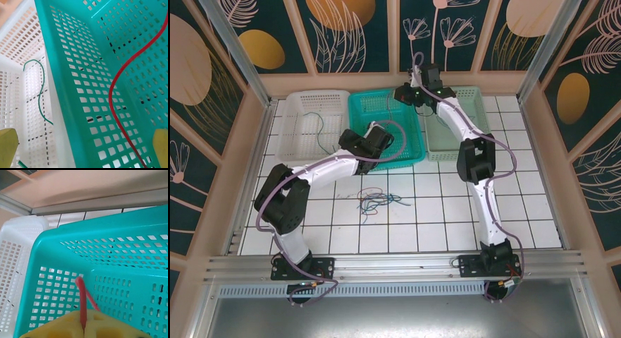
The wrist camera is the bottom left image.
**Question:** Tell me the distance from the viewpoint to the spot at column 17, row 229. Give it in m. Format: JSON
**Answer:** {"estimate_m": 0.432}

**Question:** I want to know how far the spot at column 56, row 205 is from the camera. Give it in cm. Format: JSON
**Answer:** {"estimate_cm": 49.2}

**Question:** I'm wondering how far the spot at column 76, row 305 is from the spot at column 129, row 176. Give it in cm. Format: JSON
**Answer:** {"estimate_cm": 22.4}

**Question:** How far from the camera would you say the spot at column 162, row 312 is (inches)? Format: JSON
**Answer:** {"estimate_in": 8.2}

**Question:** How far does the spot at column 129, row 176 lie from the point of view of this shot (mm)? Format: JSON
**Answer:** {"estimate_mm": 268}

